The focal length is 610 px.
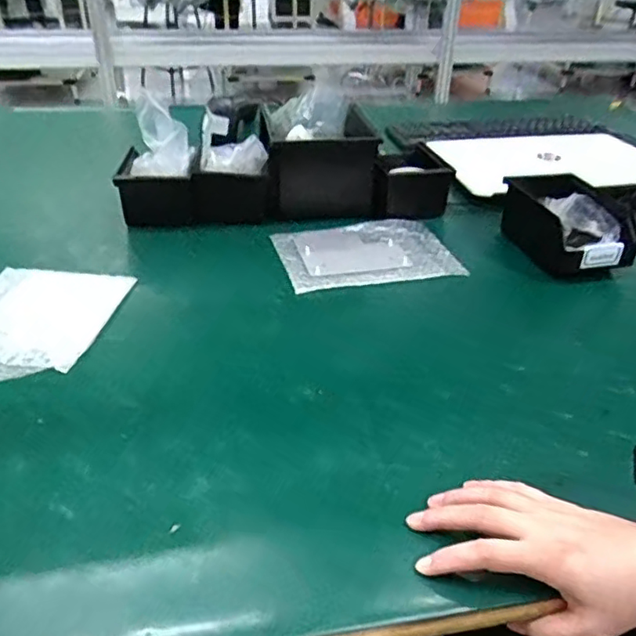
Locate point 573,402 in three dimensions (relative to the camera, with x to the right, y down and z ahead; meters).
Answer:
(0.241, 0.079, 0.579)

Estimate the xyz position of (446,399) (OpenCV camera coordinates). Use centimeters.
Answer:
(12.0, 7.6, 57.2)

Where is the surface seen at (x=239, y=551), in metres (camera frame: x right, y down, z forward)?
(-0.055, 0.164, 0.429)

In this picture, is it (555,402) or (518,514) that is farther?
(555,402)

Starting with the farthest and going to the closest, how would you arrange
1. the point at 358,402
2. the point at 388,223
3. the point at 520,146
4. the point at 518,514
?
the point at 520,146 > the point at 388,223 > the point at 358,402 > the point at 518,514

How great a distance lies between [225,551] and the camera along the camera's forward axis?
0.43 meters

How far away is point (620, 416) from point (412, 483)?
0.22 m

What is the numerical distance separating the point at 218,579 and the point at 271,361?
23.5cm

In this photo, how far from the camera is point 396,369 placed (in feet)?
1.97

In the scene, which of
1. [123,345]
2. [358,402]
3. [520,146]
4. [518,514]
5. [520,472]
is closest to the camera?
[518,514]

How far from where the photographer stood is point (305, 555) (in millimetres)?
431

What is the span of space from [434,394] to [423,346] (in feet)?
0.24

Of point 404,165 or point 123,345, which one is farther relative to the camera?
point 404,165

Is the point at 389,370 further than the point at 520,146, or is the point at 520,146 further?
the point at 520,146

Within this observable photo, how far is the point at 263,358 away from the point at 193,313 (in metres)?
0.13

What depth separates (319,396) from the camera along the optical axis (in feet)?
1.85

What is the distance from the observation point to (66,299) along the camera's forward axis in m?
0.69

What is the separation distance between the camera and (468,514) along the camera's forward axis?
0.43m

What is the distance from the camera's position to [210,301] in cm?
70.9

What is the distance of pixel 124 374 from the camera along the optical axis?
1.949ft

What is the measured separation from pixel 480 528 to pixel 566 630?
78 millimetres

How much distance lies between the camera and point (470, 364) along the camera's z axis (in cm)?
61.8

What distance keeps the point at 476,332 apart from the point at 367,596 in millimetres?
342
